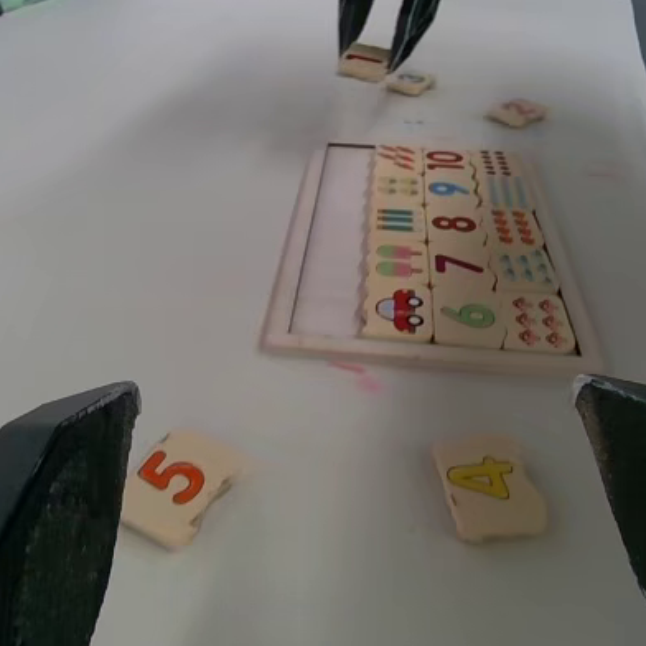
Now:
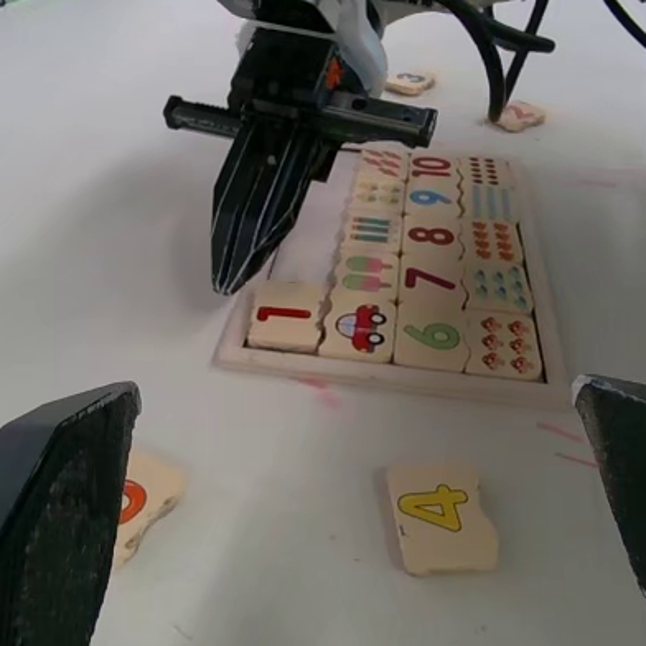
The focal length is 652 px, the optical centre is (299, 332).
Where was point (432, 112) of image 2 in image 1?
moved
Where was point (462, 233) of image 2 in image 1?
[483, 220]
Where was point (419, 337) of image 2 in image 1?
[456, 317]
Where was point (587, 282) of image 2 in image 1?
[606, 264]
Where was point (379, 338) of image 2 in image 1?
[419, 320]
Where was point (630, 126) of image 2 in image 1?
[628, 118]
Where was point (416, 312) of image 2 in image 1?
[449, 294]
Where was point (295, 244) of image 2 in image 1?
[324, 236]
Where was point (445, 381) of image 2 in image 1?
[485, 358]
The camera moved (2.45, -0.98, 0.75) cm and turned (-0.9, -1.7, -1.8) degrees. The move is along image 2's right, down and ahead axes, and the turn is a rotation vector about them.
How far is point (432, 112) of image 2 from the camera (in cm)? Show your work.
In image 1: it moved, so can't triangulate
Depth ≈ 25.2 cm
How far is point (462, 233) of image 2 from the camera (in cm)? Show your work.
In image 1: (483, 220)
Lens distortion: small
Without the rotation = (483, 220) rotated by (0.9, 1.7, 1.8) degrees = (508, 215)
Parallax in x = 508 − 462 = 46 px
Pixels from centre = 508 − 299 = 209 px
Depth = (focal length × move right − pixels from centre × move ahead) / parallax = (652 × 2.45 − 209 × 0.75) / 46 = (1597.4 − 156.75) / 46 = 1440.65 / 46 = 31.3 cm
